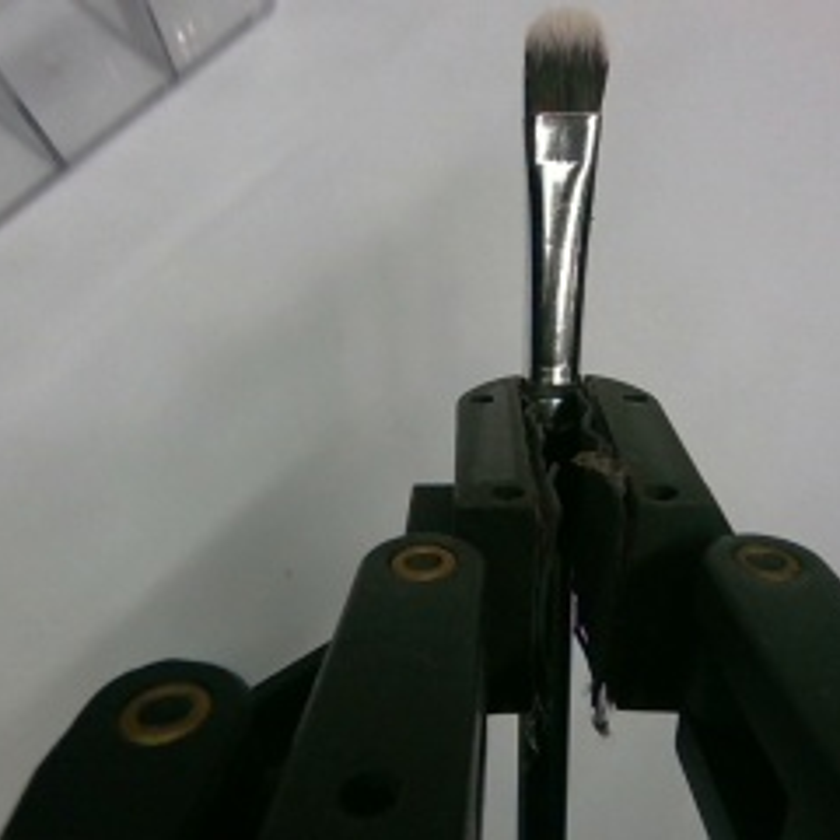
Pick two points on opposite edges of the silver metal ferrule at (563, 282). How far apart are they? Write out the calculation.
Real span ≈ 3.3 cm
Endpoints: (563, 113), (563, 400)
Span in the image = 400 - 113 = 287 px
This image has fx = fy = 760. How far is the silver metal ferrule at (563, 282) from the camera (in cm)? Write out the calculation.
Depth = focal length * real span / span in the image = 760 * 3.3 / 287 = 8.7 cm
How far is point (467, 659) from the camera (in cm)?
5.8
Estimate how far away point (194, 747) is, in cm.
5.2
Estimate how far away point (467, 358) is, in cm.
20.5
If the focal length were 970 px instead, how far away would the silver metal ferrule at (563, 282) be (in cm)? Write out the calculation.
Depth = focal length * real span / span in the image = 970 * 3.3 / 287 = 11.2 cm
